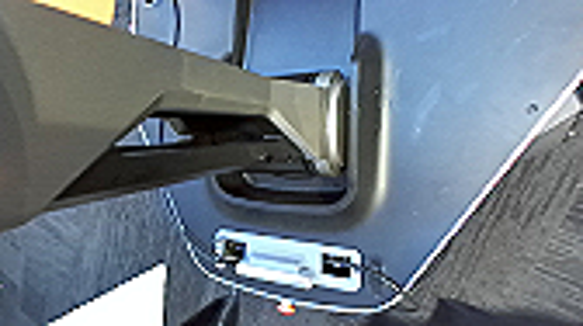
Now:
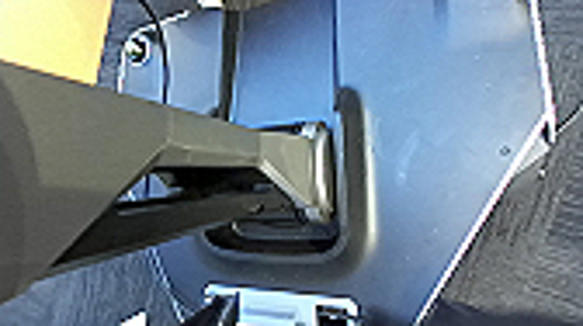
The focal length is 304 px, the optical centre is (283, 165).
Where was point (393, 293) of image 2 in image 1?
[397, 246]
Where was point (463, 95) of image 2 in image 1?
[494, 46]
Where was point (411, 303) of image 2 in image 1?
[413, 256]
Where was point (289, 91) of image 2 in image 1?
[307, 39]
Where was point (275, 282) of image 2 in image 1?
[283, 230]
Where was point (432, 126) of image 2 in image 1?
[455, 80]
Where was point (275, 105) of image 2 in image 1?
[292, 54]
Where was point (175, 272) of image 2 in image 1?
[189, 216]
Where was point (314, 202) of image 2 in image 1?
[323, 155]
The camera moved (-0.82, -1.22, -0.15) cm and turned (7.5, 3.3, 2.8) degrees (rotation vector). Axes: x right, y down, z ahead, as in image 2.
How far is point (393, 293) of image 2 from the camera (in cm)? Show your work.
In image 1: (397, 246)
Lens distortion: small
Without the rotation = (397, 246) rotated by (-7.5, -3.3, -2.8) degrees = (387, 283)
Parallax in y = 283 − 293 = -10 px
Pixels from centre = 283 − 165 = 118 px
Depth = (focal length × move down − pixels from centre × move ahead) / parallax = (304 × (-1.22) − 118 × (-0.15)) / (-10) = (-370.88 − (-17.7)) / (-10) = -353.18 / (-10) = 35.3 cm
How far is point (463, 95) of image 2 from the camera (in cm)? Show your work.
In image 1: (494, 46)
Lens distortion: small
Without the rotation = (494, 46) rotated by (-7.5, -3.3, -2.8) degrees = (456, 84)
Parallax in y = 84 − 95 = -11 px
Pixels from centre = 84 − 165 = -81 px
Depth = (focal length × move down − pixels from centre × move ahead) / parallax = (304 × (-1.22) − (-81) × (-0.15)) / (-11) = (-370.88 − 12.15) / (-11) = -383.03 / (-11) = 34.8 cm
